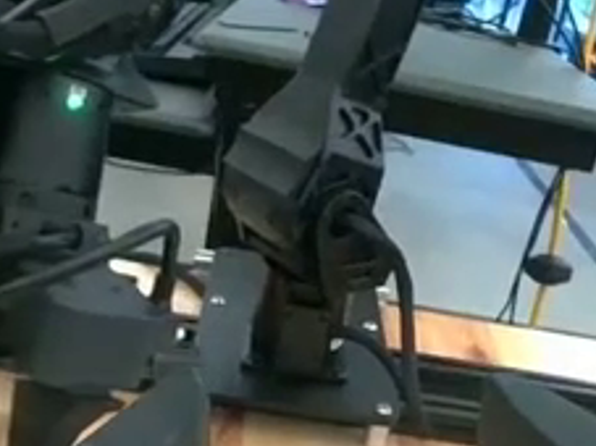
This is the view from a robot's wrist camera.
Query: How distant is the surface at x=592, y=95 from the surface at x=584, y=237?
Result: 299.6 centimeters.
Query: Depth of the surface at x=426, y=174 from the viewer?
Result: 421.1 centimeters.
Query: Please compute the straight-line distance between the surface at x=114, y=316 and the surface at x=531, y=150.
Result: 65.4 centimeters.
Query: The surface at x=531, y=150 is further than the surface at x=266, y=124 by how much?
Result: 41.6 centimeters.
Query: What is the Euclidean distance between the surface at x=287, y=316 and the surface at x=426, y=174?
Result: 378.6 centimeters.
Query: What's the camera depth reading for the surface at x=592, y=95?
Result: 94.8 centimeters.
